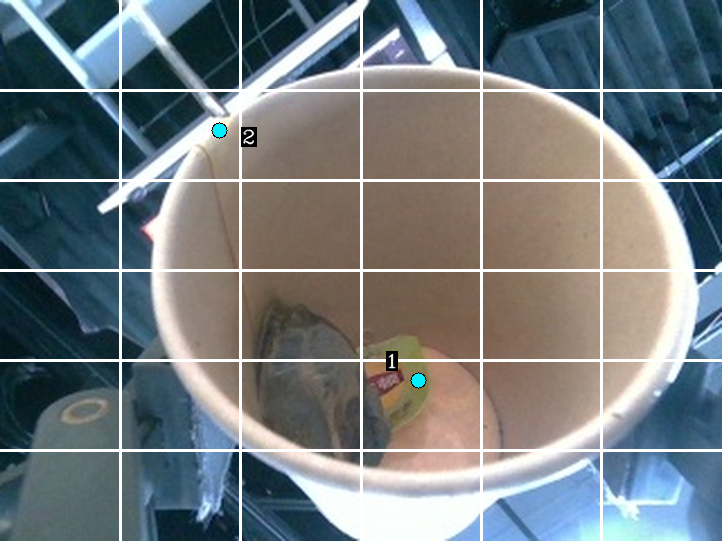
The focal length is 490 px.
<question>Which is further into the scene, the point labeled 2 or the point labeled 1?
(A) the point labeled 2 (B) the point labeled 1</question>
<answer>B</answer>
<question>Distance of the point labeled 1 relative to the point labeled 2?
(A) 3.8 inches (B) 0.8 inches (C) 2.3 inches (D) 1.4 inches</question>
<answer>A</answer>
